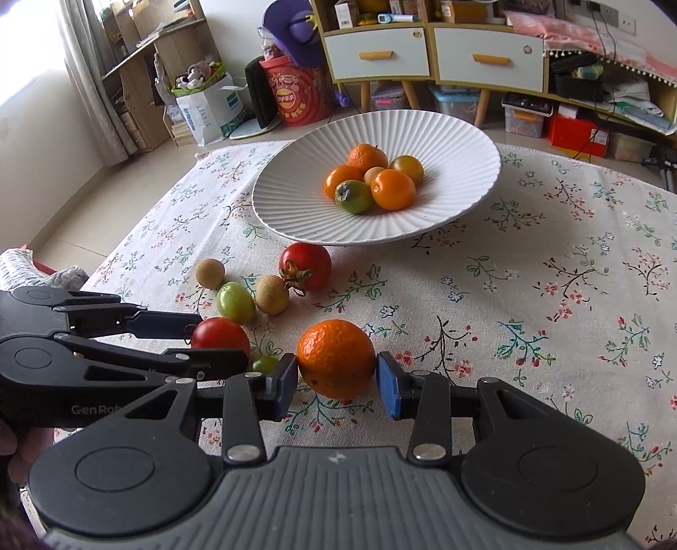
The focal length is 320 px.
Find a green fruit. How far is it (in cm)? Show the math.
Pixel: (236, 304)
Edge pixels: (217, 293), (255, 311)
Size in the image = √((255 - 217)² + (311 - 293)²) = 42 px
Physical size ≈ 3.0 cm
Depth = focal length × physical size / size in the image = 320 × 3.0 / 42 = 22.9 cm
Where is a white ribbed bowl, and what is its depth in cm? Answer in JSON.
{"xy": [459, 159], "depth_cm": 23.8}
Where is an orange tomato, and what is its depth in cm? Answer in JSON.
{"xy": [393, 190], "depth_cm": 22.4}
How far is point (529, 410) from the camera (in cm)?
6.8
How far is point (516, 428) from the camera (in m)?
0.06
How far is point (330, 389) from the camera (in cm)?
13.5
